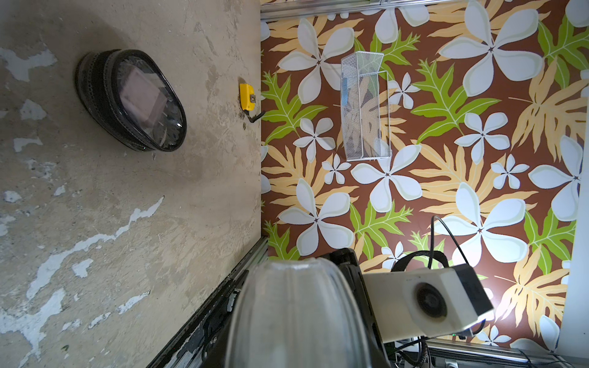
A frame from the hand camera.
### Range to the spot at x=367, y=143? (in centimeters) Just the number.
67.9

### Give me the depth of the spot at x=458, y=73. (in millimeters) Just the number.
626

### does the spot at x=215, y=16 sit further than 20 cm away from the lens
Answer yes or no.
Yes

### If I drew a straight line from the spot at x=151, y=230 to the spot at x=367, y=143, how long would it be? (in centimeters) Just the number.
62.1

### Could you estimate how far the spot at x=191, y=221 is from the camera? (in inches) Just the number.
13.4

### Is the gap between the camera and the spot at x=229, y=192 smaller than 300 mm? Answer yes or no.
No

